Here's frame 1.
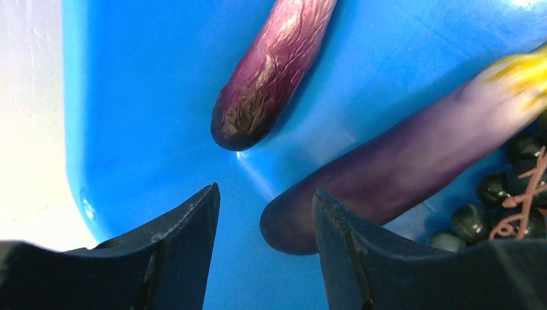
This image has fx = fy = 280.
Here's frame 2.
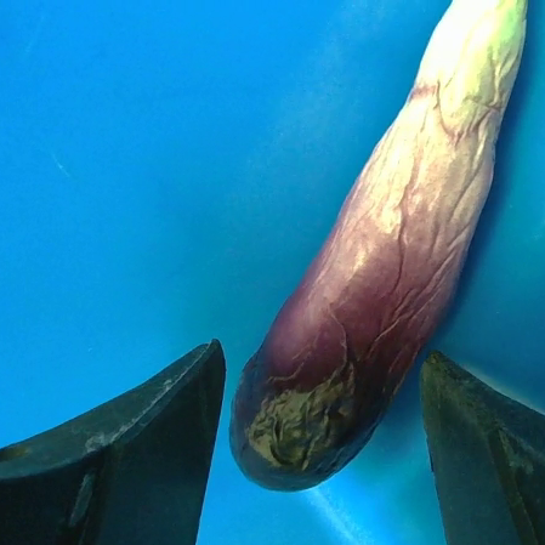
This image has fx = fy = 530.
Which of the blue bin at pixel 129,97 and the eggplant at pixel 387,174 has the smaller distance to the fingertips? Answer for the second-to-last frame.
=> eggplant
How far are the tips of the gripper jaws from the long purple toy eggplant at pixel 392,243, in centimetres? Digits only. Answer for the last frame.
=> 4.6
